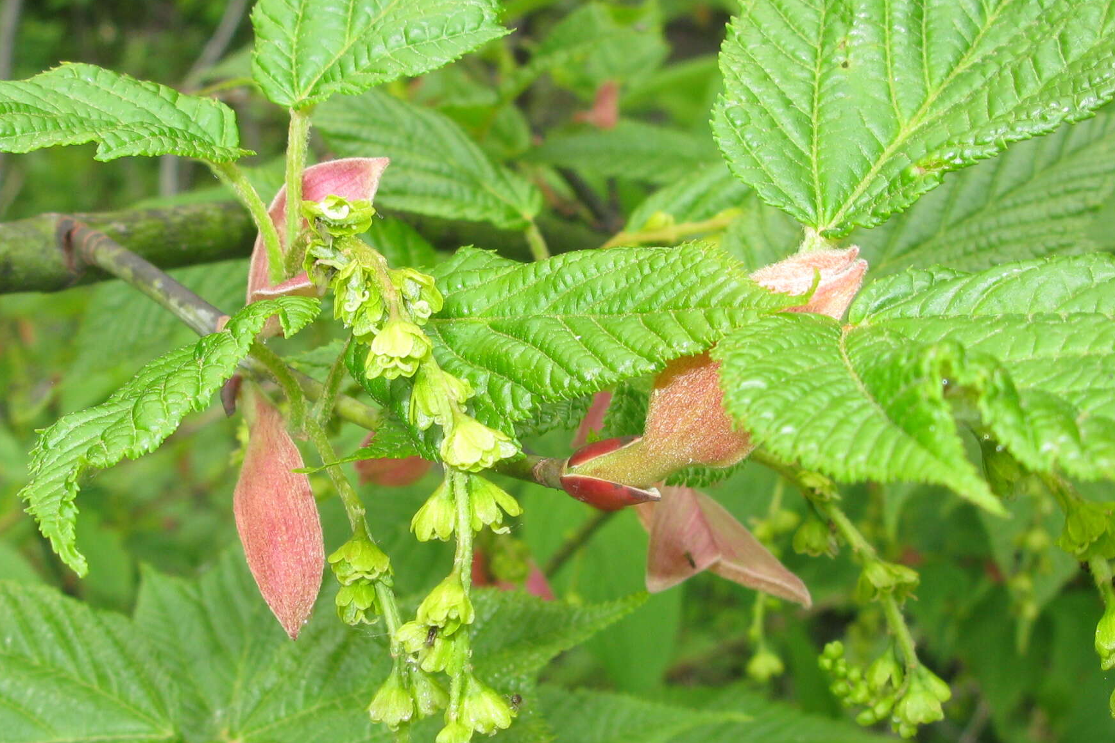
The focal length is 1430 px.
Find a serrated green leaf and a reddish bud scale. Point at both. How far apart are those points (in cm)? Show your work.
Serrated green leaf: at (963, 13), depth ≈ 18.6 cm
Reddish bud scale: at (278, 517), depth ≈ 17.6 cm
Offset in the image plane ≈ 10.8 cm
Depth offset = 18.6 − 17.6 = 1.0 cm
Straight-line distance = √(offset in the image plane² + depth offset²) = √(10.8² + 1.0²) = 10.8 cm
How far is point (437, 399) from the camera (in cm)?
14.8
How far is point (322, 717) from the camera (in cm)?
23.1
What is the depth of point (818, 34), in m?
0.188
